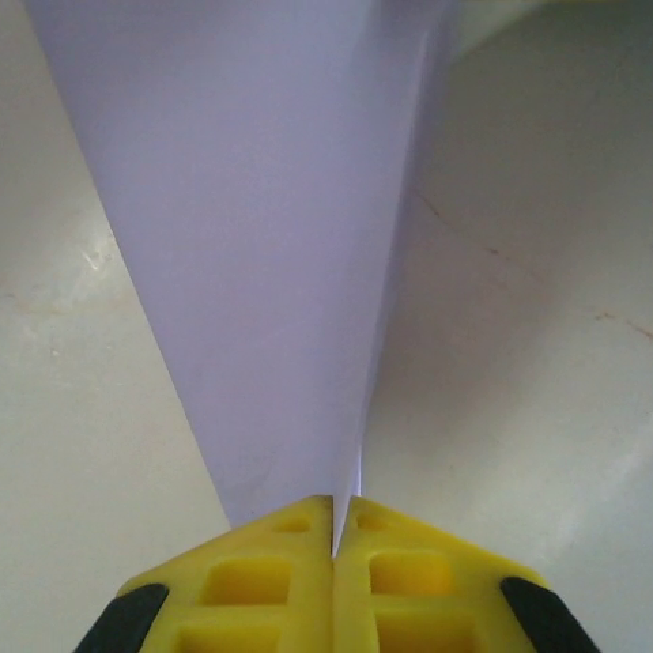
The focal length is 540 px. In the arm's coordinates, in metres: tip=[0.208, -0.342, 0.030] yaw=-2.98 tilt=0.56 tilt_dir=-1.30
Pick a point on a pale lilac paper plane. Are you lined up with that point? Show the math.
Pale lilac paper plane: at (248, 129)
Spot straight below the gripper: (339, 506)
Error right in the image ≈ -0.019 m
Error up in the image ≈ 0.079 m
Image right, in the arm's axes = (cos(yaw), sin(yaw)) = (cos(-2.98), sin(-2.98)) = (-0.987, -0.161)
Image up, in the arm's axes = (-sin(yaw), cos(yaw)) = (0.161, -0.987)
Move = error right * image right + error up * image up = -0.019 * (-0.987, -0.161) + 0.079 * (0.161, -0.987) = (0.031, -0.075) m
Target = tip + move = (0.208, -0.342) + (0.031, -0.075) = (0.239, -0.417) m
Length of the move = sqrt(0.031^2 + (-0.075)^2) = 0.081 m
Lined up (within 0.02 m)? 0.081 >= 0.02, so no
